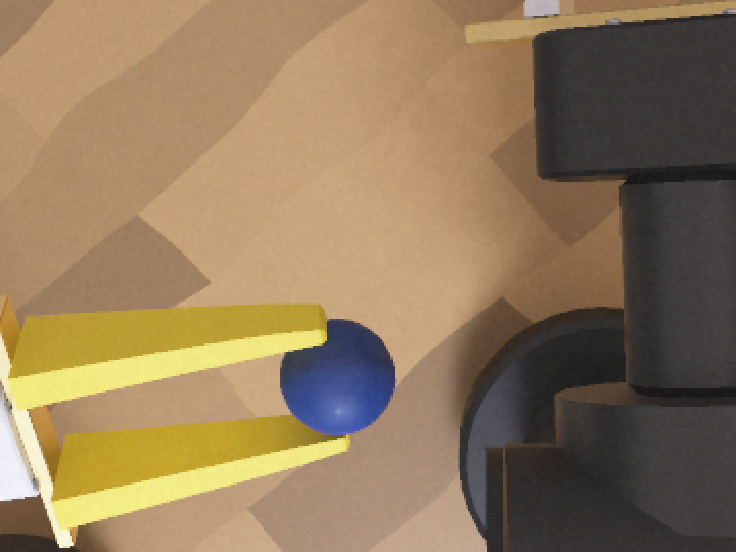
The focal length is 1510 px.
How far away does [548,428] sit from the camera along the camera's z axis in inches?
27.53

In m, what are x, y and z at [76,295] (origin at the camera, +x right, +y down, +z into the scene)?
(-0.151, 0.010, 0.779)

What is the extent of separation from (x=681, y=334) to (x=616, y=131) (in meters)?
0.06

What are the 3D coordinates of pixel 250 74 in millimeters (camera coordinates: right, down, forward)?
(-59, -101, 752)

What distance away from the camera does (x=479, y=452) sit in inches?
29.23

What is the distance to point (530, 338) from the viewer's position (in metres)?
0.73

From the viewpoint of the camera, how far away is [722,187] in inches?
17.45

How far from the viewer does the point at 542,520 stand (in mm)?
430

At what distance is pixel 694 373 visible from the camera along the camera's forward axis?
444mm

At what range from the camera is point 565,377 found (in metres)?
0.73

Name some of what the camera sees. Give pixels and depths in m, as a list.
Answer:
- ball (338, 379): 0.503 m

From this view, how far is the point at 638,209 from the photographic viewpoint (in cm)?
45.2
